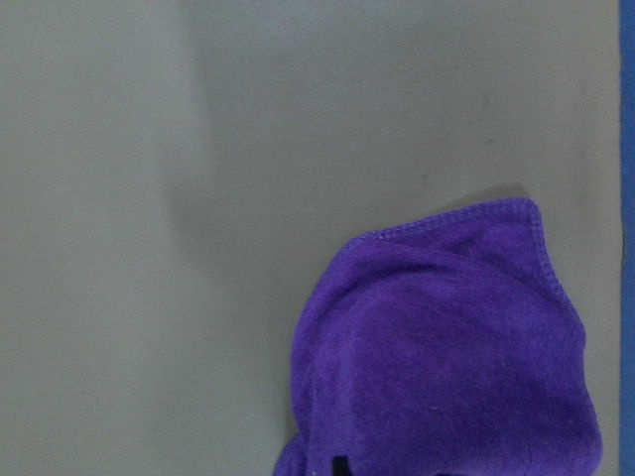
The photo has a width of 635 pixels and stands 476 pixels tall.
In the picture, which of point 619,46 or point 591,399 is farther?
point 591,399

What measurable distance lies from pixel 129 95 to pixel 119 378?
143mm

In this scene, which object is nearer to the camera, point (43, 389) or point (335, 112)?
point (335, 112)

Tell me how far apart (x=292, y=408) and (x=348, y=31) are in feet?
0.597

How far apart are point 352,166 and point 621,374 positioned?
0.171m

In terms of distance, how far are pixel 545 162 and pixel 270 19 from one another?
14.2 centimetres

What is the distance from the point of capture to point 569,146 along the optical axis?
0.212 metres

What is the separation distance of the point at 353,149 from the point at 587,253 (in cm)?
12.3

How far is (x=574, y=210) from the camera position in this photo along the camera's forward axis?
0.711 feet

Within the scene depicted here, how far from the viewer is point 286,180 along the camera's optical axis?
0.219 metres

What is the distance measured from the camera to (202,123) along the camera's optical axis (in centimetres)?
21.6

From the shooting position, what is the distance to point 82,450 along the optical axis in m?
0.247

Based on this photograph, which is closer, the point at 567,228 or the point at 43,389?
the point at 567,228

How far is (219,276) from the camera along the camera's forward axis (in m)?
0.228

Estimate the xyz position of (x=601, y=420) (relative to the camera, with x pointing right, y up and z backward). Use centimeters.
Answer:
(14.5, -9.5, -23.4)

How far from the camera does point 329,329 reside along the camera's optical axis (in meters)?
0.223

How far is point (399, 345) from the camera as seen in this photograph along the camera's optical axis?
21.2 cm

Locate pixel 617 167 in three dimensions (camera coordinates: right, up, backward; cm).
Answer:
(13.9, 3.2, -21.3)

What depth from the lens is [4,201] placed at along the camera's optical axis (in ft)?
0.740

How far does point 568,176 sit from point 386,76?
0.317ft

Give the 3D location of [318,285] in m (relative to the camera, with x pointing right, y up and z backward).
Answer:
(0.000, -0.024, -0.224)
